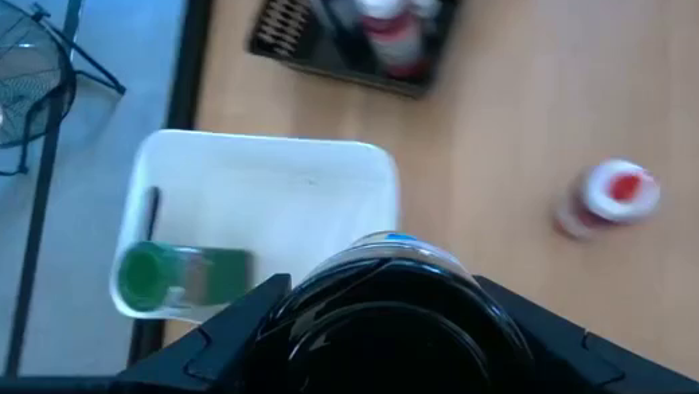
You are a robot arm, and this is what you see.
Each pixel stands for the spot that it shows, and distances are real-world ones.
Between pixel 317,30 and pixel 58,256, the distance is 155 cm.
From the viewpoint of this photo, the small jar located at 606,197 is 22 cm away.
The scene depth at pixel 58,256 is 150 cm.
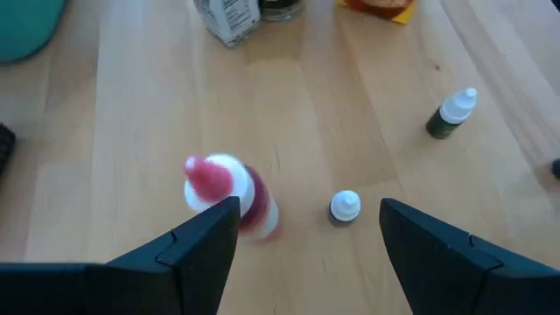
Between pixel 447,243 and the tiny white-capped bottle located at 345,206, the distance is 9 cm.
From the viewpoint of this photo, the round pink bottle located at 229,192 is 11 cm away.
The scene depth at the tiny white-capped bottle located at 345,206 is 16 cm.
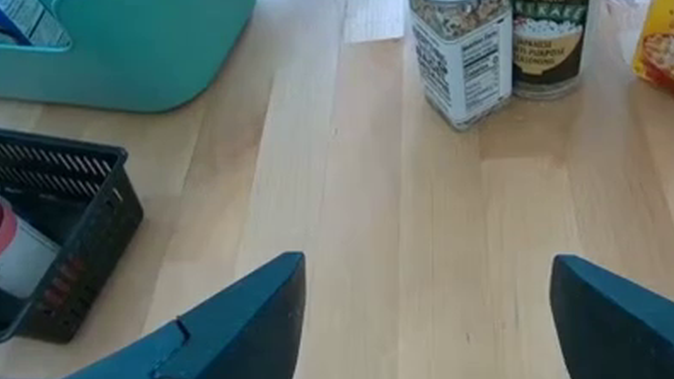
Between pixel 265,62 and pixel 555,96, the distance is 21 cm.
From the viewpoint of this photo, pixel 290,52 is 41 cm away.
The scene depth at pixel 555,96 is 33 cm.
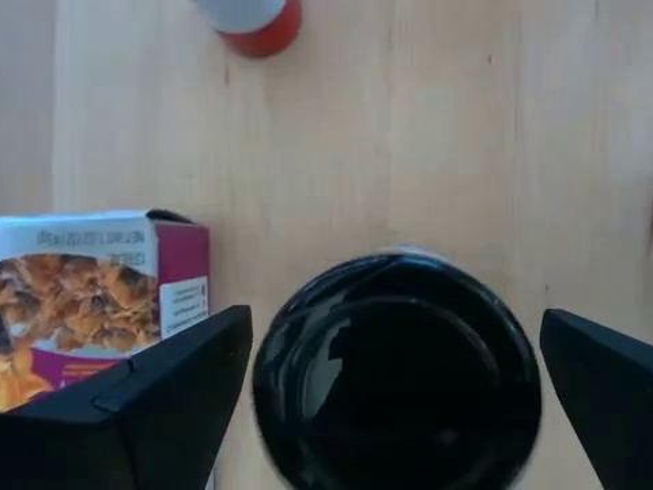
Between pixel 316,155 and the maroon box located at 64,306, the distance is 10 cm.
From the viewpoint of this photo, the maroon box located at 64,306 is 14 cm away.
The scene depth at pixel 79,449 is 5 cm.
